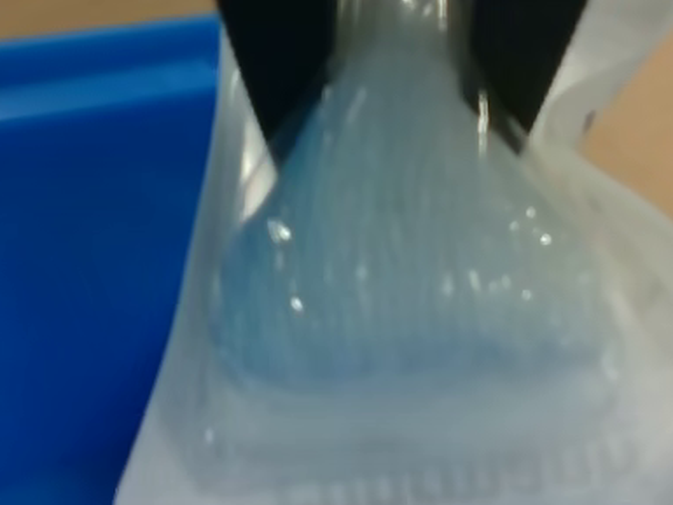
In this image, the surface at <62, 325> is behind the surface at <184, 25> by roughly 37 mm.
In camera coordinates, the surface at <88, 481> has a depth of 261 mm.
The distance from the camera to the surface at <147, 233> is 202 mm.
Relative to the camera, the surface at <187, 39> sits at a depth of 178 mm.
